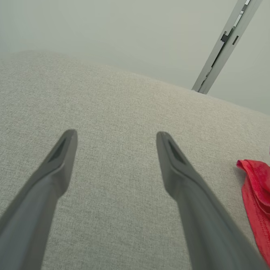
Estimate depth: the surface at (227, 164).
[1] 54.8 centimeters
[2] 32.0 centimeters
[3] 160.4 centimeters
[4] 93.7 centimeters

2

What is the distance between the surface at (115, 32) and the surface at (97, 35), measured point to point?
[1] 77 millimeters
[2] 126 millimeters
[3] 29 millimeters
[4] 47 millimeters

1

